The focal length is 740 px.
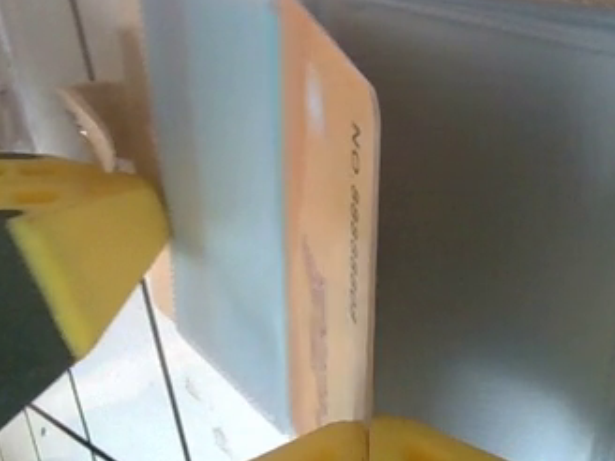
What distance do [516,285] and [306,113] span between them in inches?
1.59

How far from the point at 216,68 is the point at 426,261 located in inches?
2.32

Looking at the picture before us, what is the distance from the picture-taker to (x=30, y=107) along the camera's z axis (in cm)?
26.1

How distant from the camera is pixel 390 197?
115mm

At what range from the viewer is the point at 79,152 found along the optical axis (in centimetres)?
23.5

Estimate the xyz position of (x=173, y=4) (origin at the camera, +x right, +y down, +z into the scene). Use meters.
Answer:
(-0.027, -0.046, 0.152)

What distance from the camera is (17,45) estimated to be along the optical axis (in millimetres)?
256

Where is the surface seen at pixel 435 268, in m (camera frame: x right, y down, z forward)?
(0.020, 0.006, 0.112)

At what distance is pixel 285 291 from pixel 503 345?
47mm

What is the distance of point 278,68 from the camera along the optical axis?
0.123m

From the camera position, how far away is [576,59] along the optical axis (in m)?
0.084

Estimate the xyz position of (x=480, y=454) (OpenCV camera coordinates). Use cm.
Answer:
(1.9, 2.4, 8.0)

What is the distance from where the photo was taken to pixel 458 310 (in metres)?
0.110

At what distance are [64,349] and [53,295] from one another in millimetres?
13

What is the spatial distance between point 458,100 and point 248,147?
0.167 ft

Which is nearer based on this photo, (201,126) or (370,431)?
(370,431)

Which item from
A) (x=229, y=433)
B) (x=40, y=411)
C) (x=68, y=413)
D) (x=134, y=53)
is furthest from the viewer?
(x=40, y=411)

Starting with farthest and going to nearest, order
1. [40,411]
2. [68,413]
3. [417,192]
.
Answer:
1. [40,411]
2. [68,413]
3. [417,192]

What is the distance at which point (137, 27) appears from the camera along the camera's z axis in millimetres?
177

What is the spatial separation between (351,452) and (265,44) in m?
0.072

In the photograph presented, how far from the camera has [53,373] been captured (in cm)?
16.6

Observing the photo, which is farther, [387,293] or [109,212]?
[109,212]

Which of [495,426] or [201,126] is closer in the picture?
[495,426]
